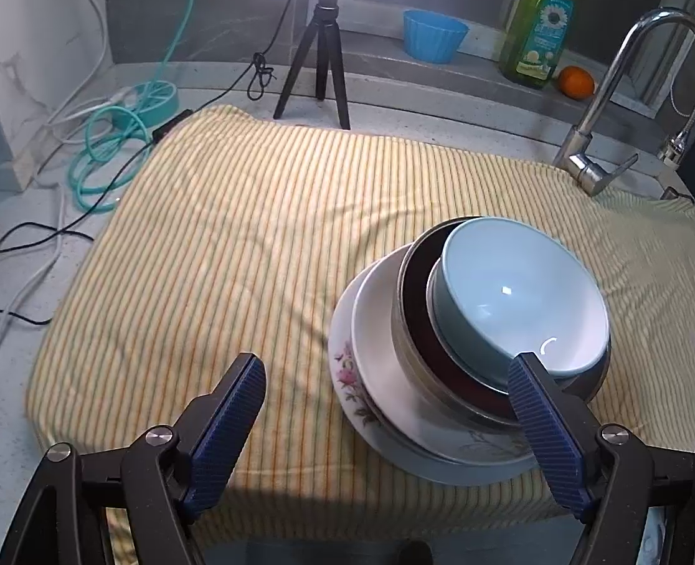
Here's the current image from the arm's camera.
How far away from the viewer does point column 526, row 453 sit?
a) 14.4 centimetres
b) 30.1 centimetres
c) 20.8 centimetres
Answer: c
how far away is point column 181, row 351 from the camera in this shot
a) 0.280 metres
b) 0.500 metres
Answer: a
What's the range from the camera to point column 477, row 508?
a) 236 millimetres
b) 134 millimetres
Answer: a
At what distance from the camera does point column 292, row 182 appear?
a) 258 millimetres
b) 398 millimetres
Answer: b
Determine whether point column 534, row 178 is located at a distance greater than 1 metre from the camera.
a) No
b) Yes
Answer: a
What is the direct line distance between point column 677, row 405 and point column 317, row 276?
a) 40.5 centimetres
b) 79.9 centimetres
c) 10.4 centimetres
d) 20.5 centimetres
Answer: a
